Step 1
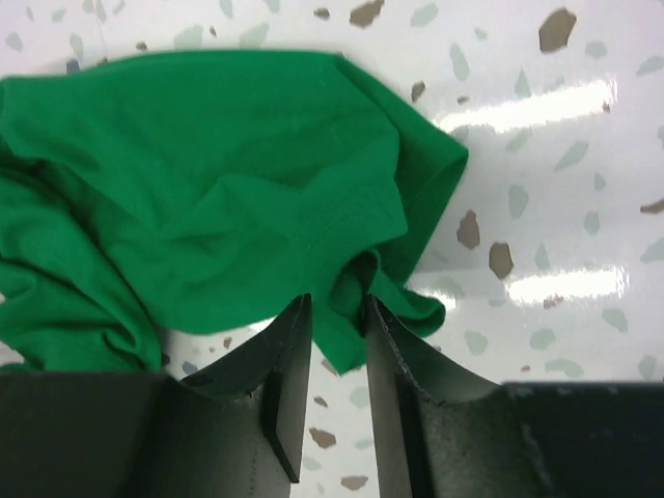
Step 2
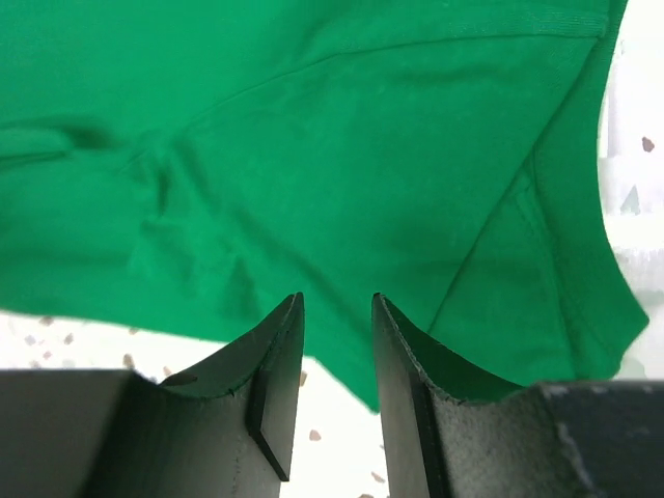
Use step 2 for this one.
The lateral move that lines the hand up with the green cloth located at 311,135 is 0.4 inches left.
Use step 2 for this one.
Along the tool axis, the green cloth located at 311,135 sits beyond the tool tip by 2.8 inches.
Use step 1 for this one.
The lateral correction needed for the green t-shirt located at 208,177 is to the left.
